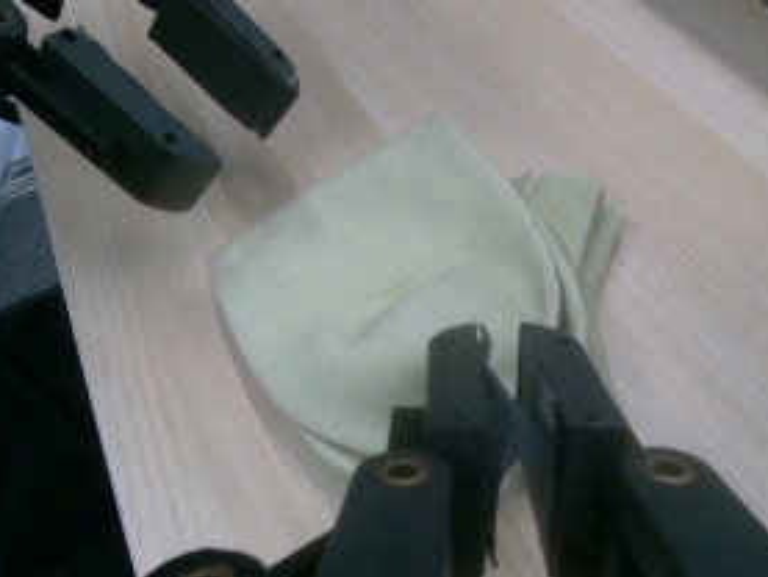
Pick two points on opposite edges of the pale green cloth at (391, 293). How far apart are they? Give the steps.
Physical span ≈ 9.8 cm
Edge pixels: (244, 356), (599, 206)
Span in pixels = √((599 - 244)² + (356 - 206)²) = 385 px
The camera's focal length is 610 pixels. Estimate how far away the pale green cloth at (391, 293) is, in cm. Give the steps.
Depth = focal length × physical span / span in pixels = 610 × 9.8 / 385 = 15.5 cm
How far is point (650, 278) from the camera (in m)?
0.157
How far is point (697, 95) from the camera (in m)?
0.188
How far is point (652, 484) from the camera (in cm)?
6.4
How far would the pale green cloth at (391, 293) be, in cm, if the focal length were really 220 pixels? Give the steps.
Depth = focal length × physical span / span in pixels = 220 × 9.8 / 385 = 5.6 cm
